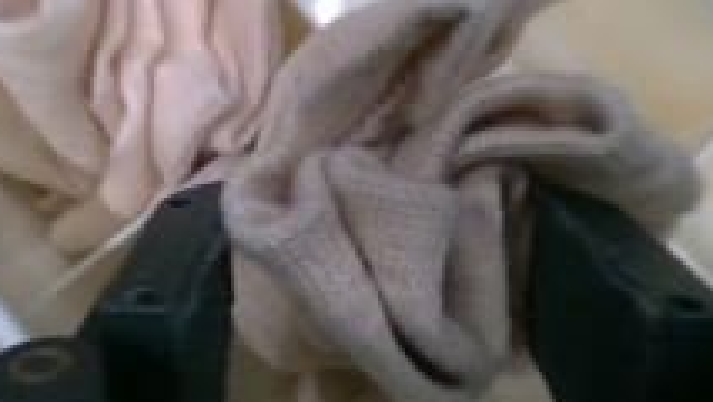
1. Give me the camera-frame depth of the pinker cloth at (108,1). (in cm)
11.9 cm
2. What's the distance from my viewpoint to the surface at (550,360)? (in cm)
8.9 cm
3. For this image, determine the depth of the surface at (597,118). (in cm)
8.8 cm
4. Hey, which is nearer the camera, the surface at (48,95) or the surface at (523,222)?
the surface at (523,222)
